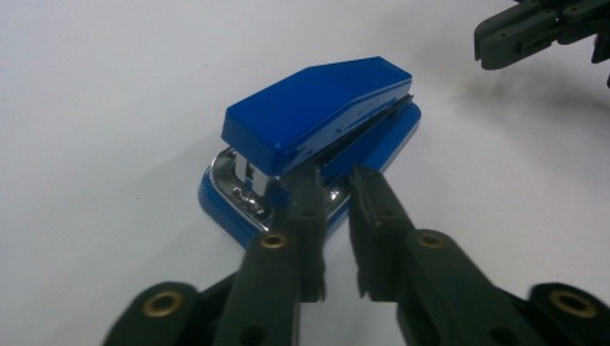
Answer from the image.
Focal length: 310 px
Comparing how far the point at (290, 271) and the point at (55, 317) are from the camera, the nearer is the point at (290, 271).
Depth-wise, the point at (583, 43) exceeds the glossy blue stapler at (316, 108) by 25.0 cm.
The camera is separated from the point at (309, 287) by 7.6 cm.
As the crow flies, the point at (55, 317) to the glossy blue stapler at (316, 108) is 10.7 cm.
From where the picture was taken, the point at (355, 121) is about 11.3 cm away.
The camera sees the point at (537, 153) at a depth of 20.5 cm.
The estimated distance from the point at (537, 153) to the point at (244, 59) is 20.3 cm.
